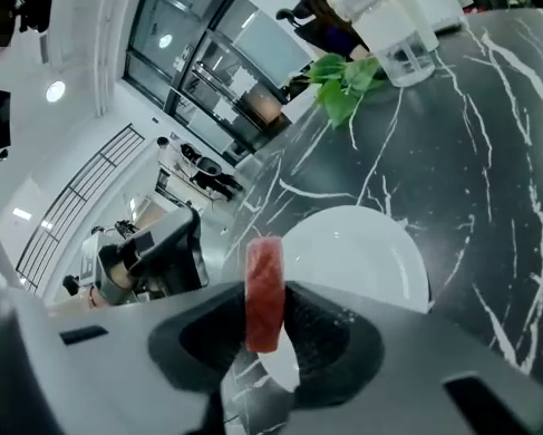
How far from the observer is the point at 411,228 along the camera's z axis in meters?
0.104

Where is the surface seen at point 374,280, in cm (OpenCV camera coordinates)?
(7.0, 4.4, 10.5)

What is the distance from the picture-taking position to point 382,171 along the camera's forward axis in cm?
15.1

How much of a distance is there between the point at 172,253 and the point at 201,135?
4.950 m

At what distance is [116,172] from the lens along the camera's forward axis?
11.004 feet

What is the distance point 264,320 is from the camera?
8.5 centimetres

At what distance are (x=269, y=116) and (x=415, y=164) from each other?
3782 mm

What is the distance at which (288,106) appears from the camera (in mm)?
2292

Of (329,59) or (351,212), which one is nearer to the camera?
(351,212)

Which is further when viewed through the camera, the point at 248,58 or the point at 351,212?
the point at 248,58

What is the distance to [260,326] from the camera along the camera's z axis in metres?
0.085

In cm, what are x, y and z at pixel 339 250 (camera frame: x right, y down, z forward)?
(5.8, 2.9, 14.0)

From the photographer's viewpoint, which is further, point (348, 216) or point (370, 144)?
point (370, 144)

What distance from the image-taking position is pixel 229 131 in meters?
3.792

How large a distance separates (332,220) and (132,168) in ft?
17.875

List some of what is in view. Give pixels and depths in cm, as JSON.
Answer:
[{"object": "plate", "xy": [378, 251], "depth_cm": 11.2}]

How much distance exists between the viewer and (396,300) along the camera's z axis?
0.282 feet

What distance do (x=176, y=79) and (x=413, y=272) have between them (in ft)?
15.142
